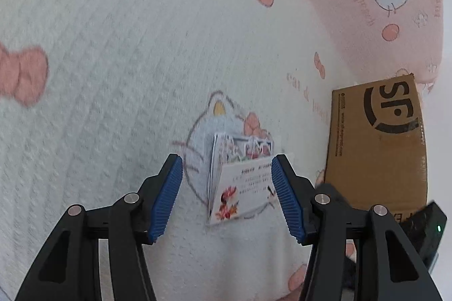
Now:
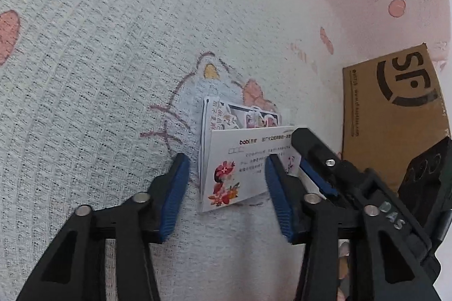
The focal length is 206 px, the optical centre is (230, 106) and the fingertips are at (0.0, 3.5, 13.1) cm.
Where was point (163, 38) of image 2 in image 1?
[182, 80]
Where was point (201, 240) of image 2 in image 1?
[206, 247]
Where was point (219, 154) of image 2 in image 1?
[226, 181]
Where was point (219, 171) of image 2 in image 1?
[225, 194]
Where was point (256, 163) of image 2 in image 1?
[253, 186]
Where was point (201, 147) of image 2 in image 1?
[210, 173]
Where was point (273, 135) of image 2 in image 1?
[267, 163]
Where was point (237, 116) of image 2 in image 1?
[238, 146]
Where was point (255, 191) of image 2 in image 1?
[251, 207]
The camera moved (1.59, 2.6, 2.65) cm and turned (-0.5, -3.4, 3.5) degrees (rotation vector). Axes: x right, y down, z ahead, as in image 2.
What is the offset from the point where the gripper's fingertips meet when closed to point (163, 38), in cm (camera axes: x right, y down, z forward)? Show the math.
Same point in image 1: (182, 80)
Lens distortion: too large to triangulate
Estimated depth ≈ 12.6 cm
Right of the camera ≈ -4.4 cm
Down from the camera ≈ -4.5 cm
Offset = (right, down, depth) − fingertips = (-4.4, -4.5, 12.6) − (0.0, 3.5, 13.1) = (-4.4, -8.0, -0.5) cm
Is that point where the fingertips would close? no
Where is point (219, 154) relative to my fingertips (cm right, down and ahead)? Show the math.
Same point in image 1: (226, 181)
Lens distortion: too large to triangulate
Estimated depth ≈ 12.3 cm
Right of the camera = (x − centre x) × depth / focal length = (219 − 230) × 12.3 / 206 = -0.7 cm
Down from the camera = (y − centre y) × depth / focal length = (154 − 106) × 12.3 / 206 = 2.9 cm
Offset = (right, down, depth) − fingertips = (-0.7, 2.9, 12.3) − (0.0, 3.5, 13.1) = (-0.7, -0.6, -0.8) cm
Is that point where the fingertips would close? yes
